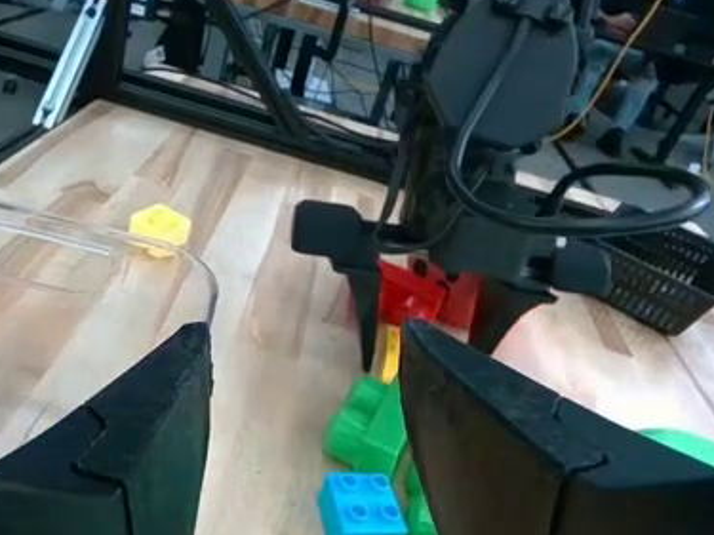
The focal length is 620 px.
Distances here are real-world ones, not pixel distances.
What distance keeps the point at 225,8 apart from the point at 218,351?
0.385 meters

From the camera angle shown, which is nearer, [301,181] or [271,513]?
[271,513]

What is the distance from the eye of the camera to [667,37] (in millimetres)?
3772

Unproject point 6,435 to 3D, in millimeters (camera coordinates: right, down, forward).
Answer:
(-166, 80, 276)

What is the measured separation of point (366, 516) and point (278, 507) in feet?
0.144

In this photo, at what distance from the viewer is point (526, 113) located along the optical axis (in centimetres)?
29.2

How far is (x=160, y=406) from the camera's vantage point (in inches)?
2.83

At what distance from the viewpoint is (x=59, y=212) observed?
0.442 m

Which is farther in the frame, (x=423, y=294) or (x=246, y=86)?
(x=246, y=86)

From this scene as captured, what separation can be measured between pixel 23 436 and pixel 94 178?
0.278 metres

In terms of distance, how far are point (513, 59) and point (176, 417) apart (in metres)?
0.256

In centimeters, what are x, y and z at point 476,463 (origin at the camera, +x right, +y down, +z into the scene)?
(1.4, 2.4, 8.0)

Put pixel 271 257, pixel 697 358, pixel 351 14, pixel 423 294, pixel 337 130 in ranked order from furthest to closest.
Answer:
1. pixel 351 14
2. pixel 337 130
3. pixel 697 358
4. pixel 271 257
5. pixel 423 294

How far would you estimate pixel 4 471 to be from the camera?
5.6cm

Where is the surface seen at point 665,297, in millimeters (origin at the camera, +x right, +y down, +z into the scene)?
(255, 25, 569)

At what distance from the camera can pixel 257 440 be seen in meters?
0.330

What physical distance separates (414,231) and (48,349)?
0.709ft

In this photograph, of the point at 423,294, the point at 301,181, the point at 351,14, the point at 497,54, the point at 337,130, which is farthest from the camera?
the point at 351,14

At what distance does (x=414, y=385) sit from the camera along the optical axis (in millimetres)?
100

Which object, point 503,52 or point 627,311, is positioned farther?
point 627,311

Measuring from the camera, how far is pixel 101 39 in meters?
0.601

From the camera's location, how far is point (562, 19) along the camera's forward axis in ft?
0.933

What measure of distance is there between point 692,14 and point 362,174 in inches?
148.24
